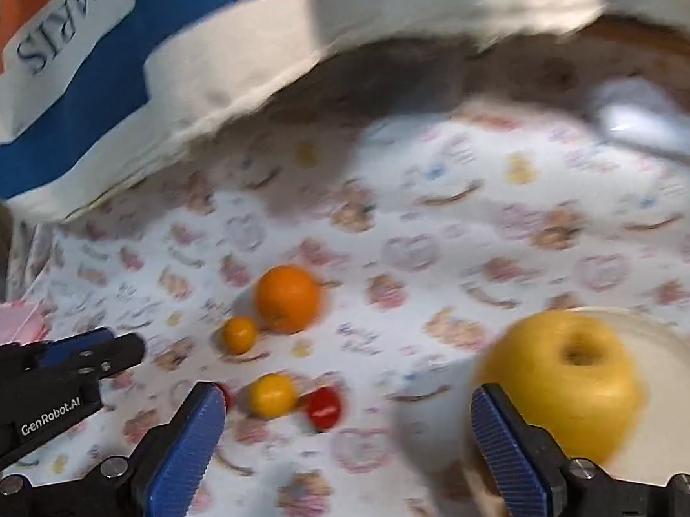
> Checking: how far is the yellow apple at <565, 369> from my camera right now?
147 millimeters.
> Give me the width of the large orange at <288, 292>, please.
48 millimeters.
> How far away does the large orange at <288, 292> sit from the point where this was shot?
281 millimeters.
> Give the depth of the red cherry tomato at <324, 406> relative to the camera.
228 millimeters.
